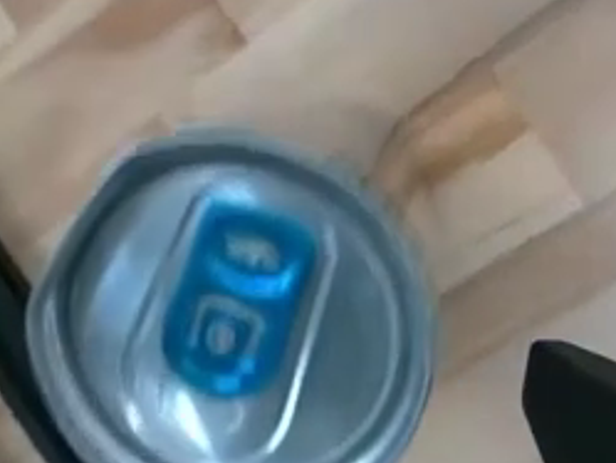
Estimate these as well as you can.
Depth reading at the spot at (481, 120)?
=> Approx. 8.7 inches
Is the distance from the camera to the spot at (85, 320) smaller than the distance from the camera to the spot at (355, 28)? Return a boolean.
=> True
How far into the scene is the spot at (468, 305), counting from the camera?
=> Approx. 9.1 inches
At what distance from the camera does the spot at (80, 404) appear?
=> Approx. 4.1 inches
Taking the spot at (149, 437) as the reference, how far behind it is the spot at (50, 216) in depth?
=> Approx. 5.5 inches
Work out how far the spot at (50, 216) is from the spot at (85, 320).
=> Approx. 6.0 inches
